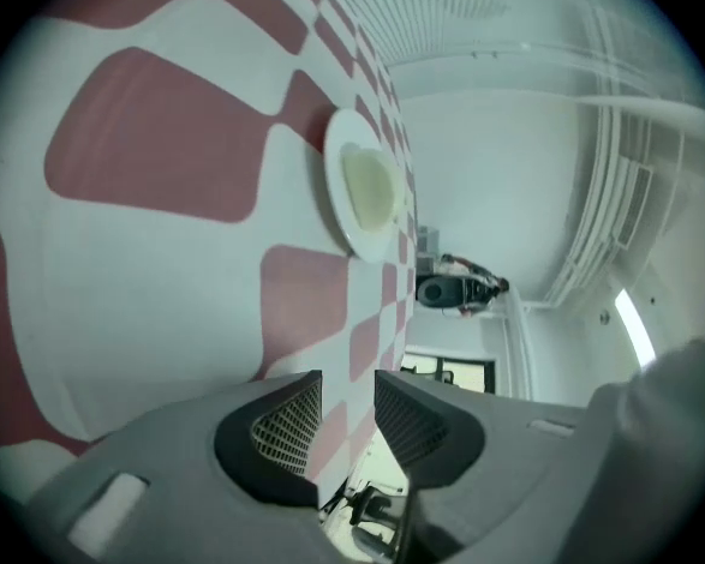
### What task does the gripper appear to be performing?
Possibly approaching an item to grasp it

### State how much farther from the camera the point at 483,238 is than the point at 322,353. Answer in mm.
Roughly 2202 mm farther from the camera.

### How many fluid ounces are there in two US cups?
16 fluid ounces

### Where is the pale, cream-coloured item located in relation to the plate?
The pale, cream-coloured item is on the plate.

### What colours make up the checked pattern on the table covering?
Red and white

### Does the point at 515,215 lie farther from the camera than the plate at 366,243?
Yes.

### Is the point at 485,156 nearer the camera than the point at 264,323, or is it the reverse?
It's the point at 264,323.

